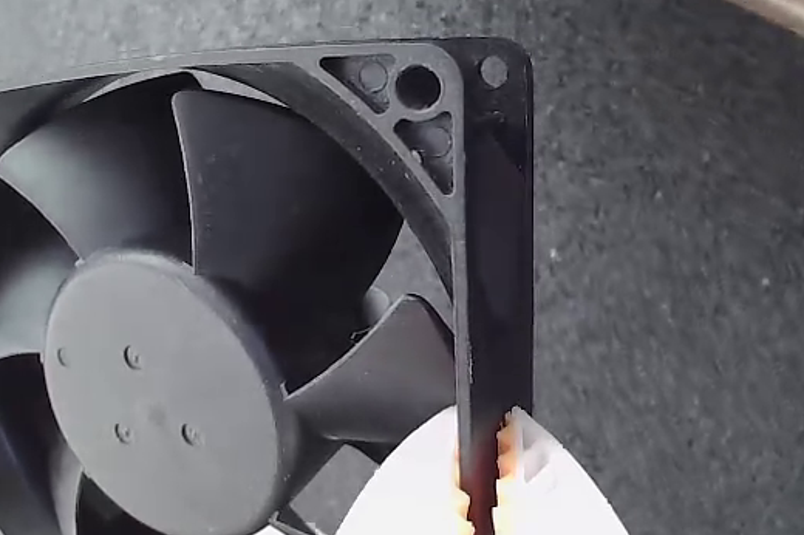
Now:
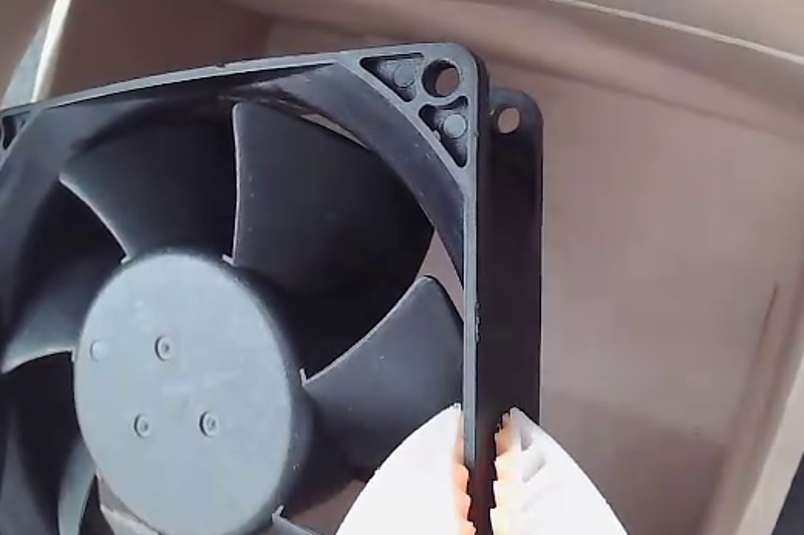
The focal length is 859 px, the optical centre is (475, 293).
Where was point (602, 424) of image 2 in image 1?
out of view
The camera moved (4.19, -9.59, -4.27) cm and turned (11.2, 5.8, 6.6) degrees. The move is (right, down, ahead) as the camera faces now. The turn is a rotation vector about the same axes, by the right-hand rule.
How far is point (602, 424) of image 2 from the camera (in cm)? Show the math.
Same point in image 1: out of view, so can't triangulate
Depth ≈ 22.8 cm
